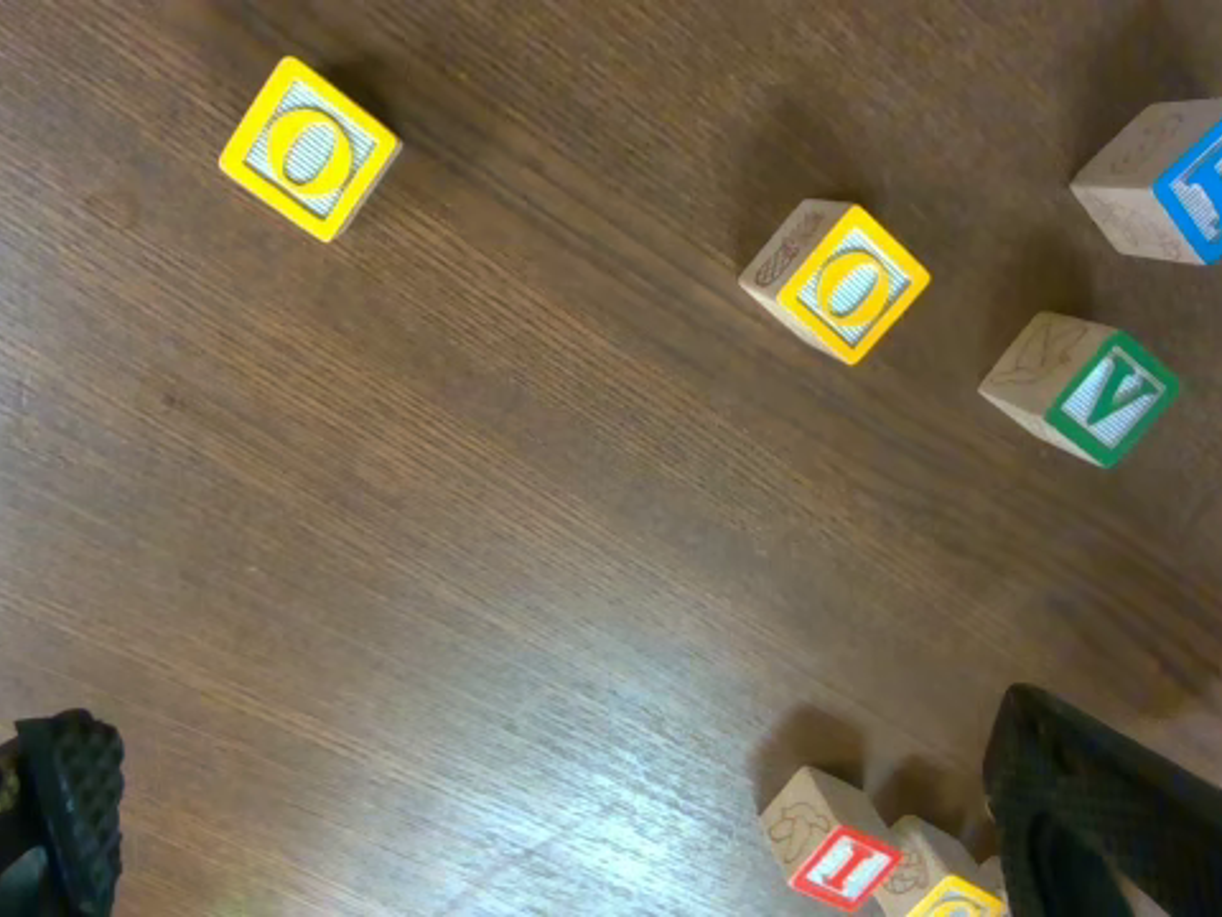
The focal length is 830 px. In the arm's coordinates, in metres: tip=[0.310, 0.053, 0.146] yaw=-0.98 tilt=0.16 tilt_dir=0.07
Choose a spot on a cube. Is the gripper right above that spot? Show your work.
Cube: at (836, 278)
Spot straight below the gripper: (483, 407)
Error right in the picture ~ 0.090 m
Error up in the picture ~ 0.041 m
Picture right, in the arm's axes = (cos(yaw), sin(yaw)) = (cos(-0.98), sin(-0.98)) = (0.557, -0.830)
Picture up, in the arm's axes = (-sin(yaw), cos(yaw)) = (0.830, 0.557)
Move = error right * picture right + error up * picture up = 0.090 * (0.557, -0.830) + 0.041 * (0.830, 0.557) = (0.084, -0.052) m
New position = tip + move = (0.310, 0.053) + (0.084, -0.052) = (0.394, 0.001) m
Length of the move = sqrt(0.084**2 + (-0.052)**2) = 0.099 m
Lined up (within 0.02 m)? 0.099 >= 0.02, so no
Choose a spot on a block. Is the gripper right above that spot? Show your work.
Block: at (1192, 177)
Spot straight below the gripper: (483, 407)
Error right in the picture ~ 0.181 m
Error up in the picture ~ 0.067 m
Picture right, in the arm's axes = (cos(yaw), sin(yaw)) = (cos(-0.98), sin(-0.98)) = (0.557, -0.830)
Picture up, in the arm's axes = (-sin(yaw), cos(yaw)) = (0.830, 0.557)
Move = error right * picture right + error up * picture up = 0.181 * (0.557, -0.830) + 0.067 * (0.830, 0.557) = (0.156, -0.113) m
New position = tip + move = (0.310, 0.053) + (0.156, -0.113) = (0.466, -0.060) m
Length of the move = sqrt(0.156**2 + (-0.113)**2) = 0.193 m
Lined up (within 0.02 m)? 0.193 >= 0.02, so no
